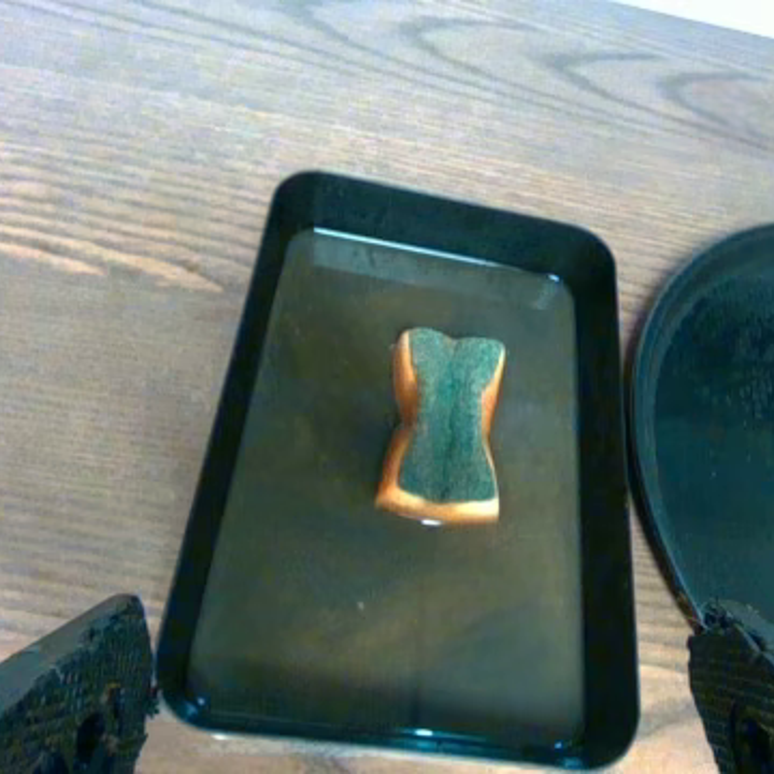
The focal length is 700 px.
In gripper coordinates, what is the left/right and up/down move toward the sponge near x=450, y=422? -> 1.3 centimeters right, then 8.7 centimeters down
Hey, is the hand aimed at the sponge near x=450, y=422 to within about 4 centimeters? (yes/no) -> no
